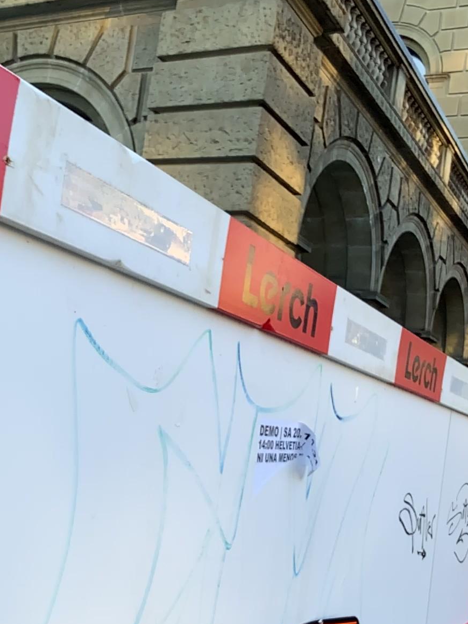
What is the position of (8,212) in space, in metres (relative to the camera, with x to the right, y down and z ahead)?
(-0.24, -0.11, 0.91)

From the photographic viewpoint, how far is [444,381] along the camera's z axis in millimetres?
2774

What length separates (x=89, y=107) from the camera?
106 cm

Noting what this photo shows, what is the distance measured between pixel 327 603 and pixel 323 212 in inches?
33.8

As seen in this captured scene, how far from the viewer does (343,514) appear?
77.5 inches

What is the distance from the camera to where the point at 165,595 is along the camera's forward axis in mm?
1285

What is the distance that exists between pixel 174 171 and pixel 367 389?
3.39 ft

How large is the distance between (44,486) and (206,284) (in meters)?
0.43

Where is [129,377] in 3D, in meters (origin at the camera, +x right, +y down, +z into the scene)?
(-0.14, 0.09, 1.17)

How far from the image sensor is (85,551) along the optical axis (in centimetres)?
109

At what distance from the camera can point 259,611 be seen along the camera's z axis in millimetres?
1582

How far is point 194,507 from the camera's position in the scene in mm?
1356

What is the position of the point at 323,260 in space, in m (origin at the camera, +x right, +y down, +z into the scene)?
(0.18, -0.10, 1.74)

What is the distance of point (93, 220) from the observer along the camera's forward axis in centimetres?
106

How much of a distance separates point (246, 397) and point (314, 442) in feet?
1.08

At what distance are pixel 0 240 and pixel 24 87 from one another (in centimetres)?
17

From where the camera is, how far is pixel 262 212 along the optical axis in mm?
1511
